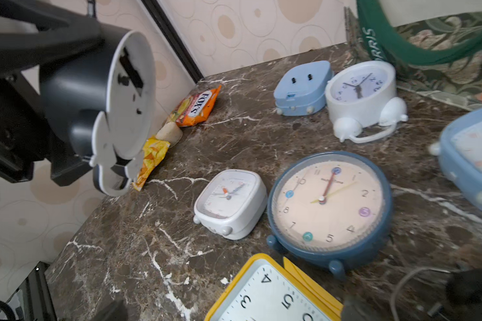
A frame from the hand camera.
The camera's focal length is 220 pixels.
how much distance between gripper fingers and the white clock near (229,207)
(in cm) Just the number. 20.6
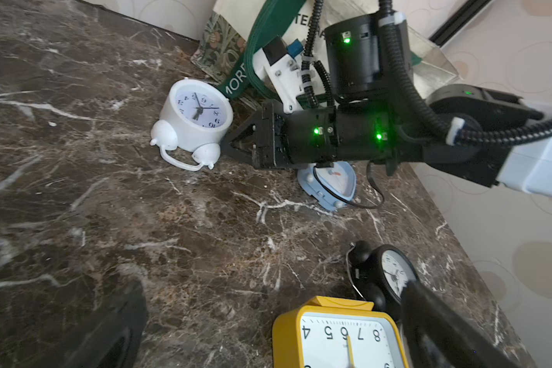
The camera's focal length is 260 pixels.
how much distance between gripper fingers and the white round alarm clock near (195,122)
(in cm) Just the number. 26.9
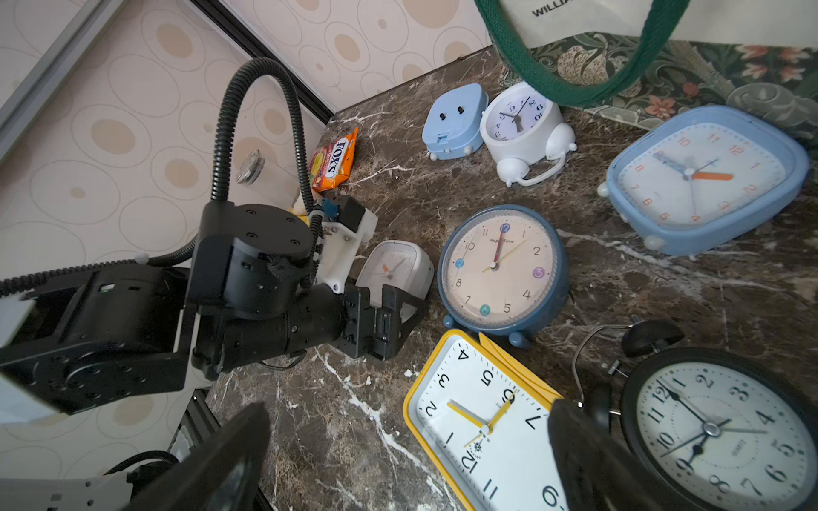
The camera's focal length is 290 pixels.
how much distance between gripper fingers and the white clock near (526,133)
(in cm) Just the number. 30.2
